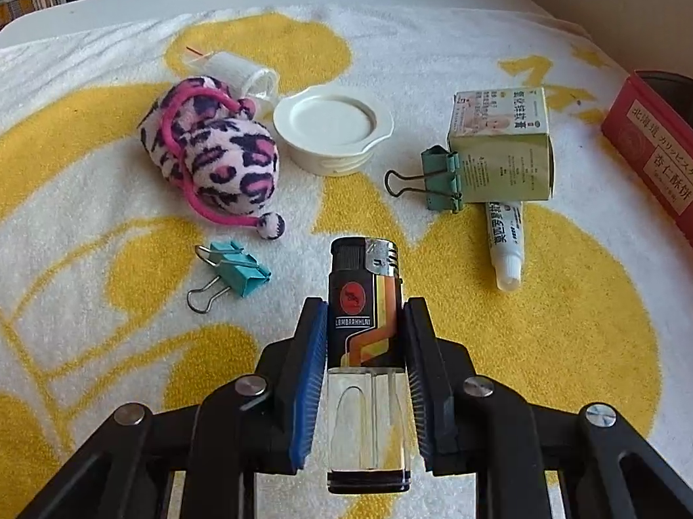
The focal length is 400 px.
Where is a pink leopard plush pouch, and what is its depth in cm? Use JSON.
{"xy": [216, 157], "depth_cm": 16.6}
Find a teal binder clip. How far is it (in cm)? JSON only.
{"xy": [235, 276], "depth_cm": 15.6}
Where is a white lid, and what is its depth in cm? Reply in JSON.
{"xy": [332, 126], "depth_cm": 21.5}
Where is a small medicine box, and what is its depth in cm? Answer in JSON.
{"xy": [504, 147], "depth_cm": 18.0}
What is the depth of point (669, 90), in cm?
29.4
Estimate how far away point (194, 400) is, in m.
0.127
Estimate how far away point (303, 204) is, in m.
0.198
